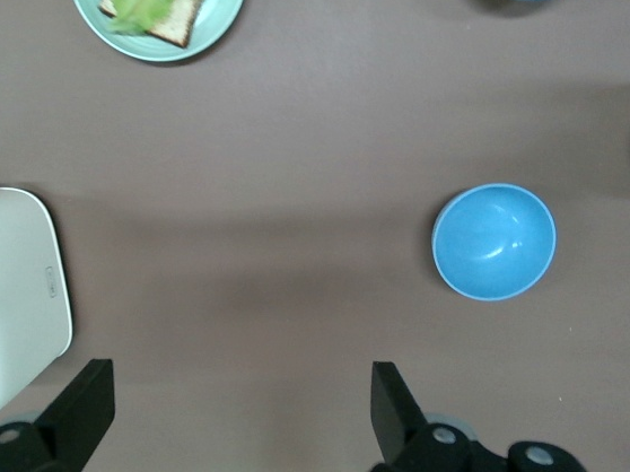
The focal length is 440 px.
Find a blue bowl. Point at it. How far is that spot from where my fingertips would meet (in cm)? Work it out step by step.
Where the fingertips would meet: at (244, 371), depth ≈ 16.4 cm
Blue bowl: at (492, 235), depth ≈ 52.8 cm
Forward = object depth - fingertip depth = 52.8 - 16.4 = 36.4 cm
Right of the fingertips ≈ 27.8 cm
Down from the fingertips ≈ -2.6 cm
Straight-line distance = sqrt(forward^2 + right^2 + down^2) = sqrt(36.4^2 + 27.8^2 + (-2.6)^2) = 45.9 cm
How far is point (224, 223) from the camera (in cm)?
54.7
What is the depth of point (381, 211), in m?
0.54
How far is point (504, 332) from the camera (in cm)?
55.9
